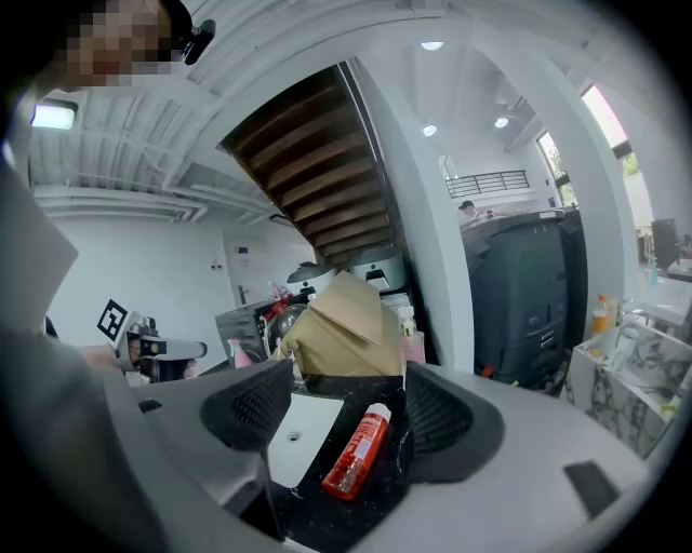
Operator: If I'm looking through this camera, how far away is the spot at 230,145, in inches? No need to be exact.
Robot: 45 in
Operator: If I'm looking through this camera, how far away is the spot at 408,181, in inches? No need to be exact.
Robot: 36 in
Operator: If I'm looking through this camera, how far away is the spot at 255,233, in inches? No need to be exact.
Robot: 114 in
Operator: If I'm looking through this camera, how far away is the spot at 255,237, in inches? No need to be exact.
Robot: 114 in
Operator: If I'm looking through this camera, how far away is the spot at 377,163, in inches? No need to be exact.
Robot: 60 in
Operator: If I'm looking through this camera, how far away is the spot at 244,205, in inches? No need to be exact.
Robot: 86 in
